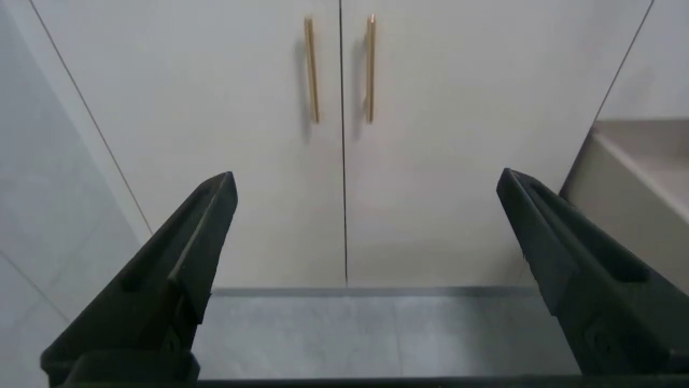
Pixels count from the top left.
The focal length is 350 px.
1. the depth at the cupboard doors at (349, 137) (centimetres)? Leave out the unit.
58.4
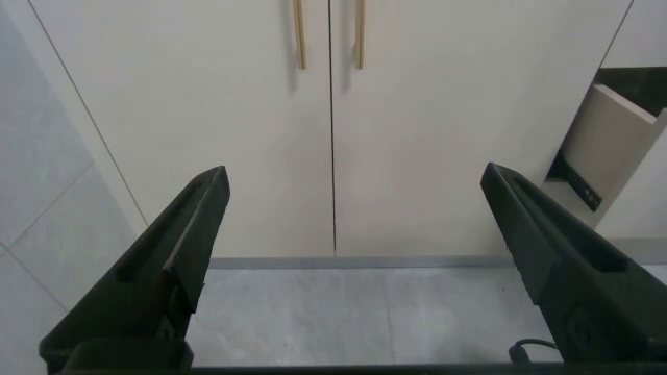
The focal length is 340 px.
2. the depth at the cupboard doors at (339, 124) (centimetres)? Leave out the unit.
57.6
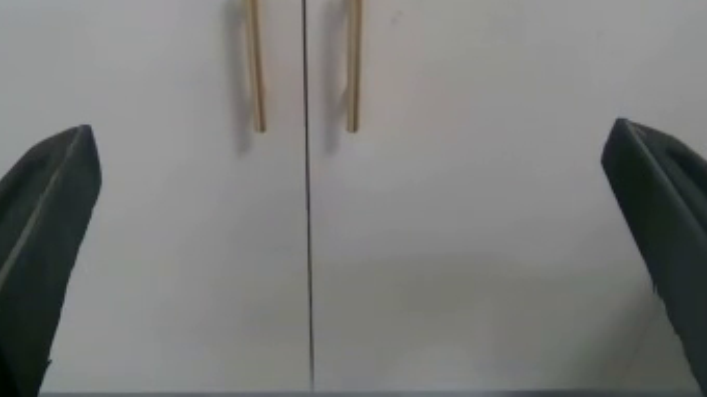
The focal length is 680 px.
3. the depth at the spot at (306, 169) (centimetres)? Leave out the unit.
66.1
